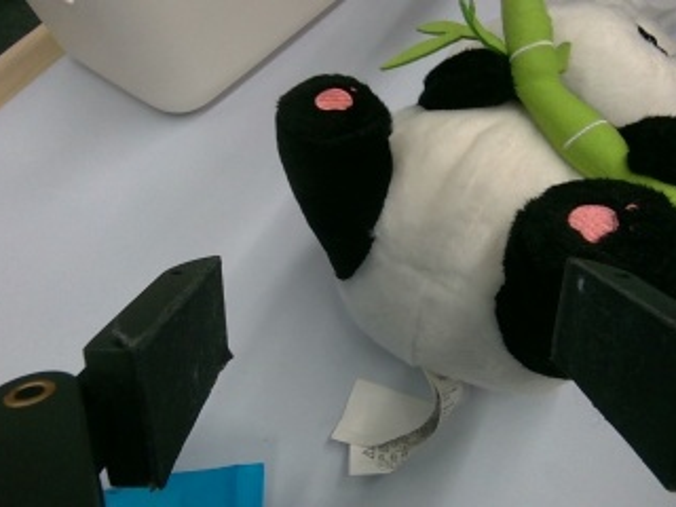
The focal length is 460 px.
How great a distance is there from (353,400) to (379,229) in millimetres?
100

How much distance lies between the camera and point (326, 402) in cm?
23.4

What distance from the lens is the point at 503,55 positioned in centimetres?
18.2

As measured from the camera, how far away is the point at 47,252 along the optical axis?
0.299 meters

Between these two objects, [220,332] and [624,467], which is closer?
[220,332]

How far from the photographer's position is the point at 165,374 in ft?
0.241

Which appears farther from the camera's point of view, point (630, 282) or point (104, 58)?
point (104, 58)

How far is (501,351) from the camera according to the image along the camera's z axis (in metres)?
0.169

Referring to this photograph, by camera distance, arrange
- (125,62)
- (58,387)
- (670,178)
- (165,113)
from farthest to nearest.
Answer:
(165,113) > (125,62) > (670,178) > (58,387)

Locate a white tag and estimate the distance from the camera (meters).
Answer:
[393, 417], 0.228 meters

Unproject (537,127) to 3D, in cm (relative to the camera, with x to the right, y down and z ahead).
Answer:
(7.8, -4.9, 17.7)

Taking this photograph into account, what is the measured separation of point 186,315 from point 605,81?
0.195 m

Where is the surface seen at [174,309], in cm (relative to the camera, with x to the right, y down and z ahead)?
(-2.7, 0.9, 7.7)

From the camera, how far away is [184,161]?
1.076ft

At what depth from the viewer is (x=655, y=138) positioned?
0.156m

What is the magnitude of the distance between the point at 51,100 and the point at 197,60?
0.153m

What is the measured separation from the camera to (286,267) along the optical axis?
0.907ft

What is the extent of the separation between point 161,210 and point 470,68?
0.709ft
